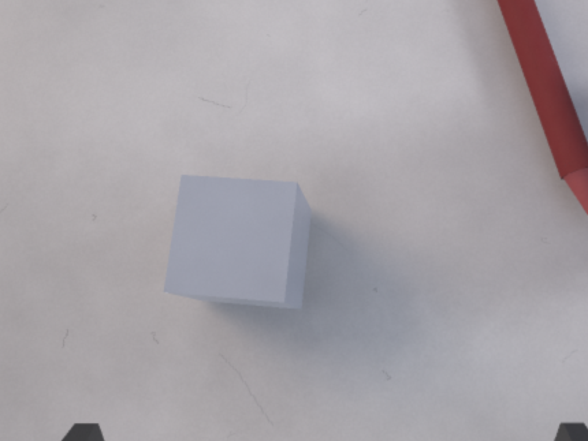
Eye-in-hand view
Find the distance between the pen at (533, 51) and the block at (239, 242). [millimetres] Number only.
101
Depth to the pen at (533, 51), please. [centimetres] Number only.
16
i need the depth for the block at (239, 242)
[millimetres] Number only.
137
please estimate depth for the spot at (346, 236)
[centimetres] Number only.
16
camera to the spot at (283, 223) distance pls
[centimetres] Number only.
14
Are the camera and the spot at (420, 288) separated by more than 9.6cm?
yes
